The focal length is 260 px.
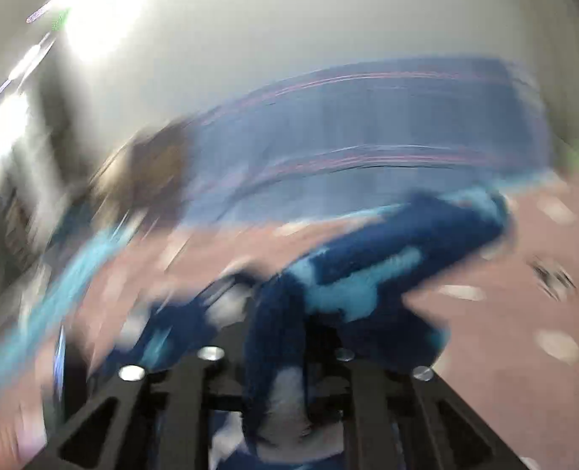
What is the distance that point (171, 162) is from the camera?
42.95 inches

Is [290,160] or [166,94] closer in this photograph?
[290,160]

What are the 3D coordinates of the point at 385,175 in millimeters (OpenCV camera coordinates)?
(303, -185, 761)

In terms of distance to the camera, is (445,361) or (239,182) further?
(239,182)

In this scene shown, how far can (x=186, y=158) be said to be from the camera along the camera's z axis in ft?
3.514

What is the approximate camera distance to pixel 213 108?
1.032 meters

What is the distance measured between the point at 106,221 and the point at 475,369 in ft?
4.947

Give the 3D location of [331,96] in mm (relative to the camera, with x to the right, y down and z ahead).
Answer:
(156, -496, 832)

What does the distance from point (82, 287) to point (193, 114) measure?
2.962ft

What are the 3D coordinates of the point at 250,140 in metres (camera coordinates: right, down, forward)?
(-0.149, -0.369, 0.954)

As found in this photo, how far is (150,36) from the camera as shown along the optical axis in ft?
3.093

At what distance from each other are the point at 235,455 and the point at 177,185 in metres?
1.099

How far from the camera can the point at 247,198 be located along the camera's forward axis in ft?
3.049

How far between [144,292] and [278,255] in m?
0.349

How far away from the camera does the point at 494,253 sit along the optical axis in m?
0.393

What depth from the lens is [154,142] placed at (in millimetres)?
1118

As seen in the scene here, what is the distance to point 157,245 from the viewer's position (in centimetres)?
72.2

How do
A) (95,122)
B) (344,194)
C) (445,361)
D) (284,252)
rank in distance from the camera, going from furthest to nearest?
(95,122)
(344,194)
(284,252)
(445,361)

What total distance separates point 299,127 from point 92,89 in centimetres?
150.1

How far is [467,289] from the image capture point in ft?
1.058

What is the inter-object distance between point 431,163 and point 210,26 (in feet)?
3.723

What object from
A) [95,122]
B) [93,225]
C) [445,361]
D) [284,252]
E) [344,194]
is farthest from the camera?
[95,122]

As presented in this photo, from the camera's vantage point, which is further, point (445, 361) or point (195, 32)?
point (195, 32)
